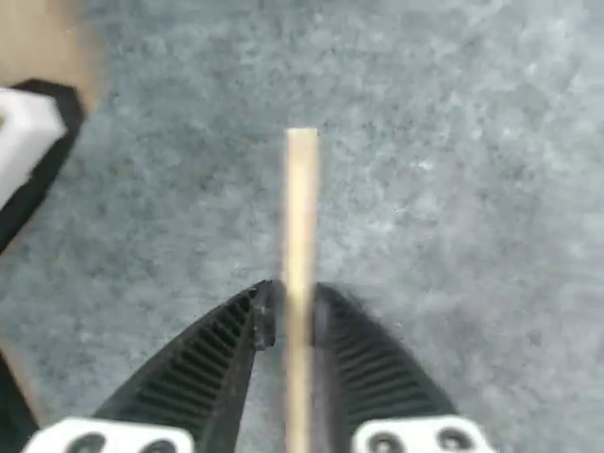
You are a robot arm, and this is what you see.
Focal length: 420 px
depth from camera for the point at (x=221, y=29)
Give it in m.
around 0.112 m
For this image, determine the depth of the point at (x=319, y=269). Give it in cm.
around 12.5 cm
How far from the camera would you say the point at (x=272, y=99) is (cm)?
around 11.6 cm
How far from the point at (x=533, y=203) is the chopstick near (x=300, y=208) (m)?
around 0.067 m
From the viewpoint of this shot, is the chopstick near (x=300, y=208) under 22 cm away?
yes
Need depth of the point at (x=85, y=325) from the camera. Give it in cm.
around 12.6 cm
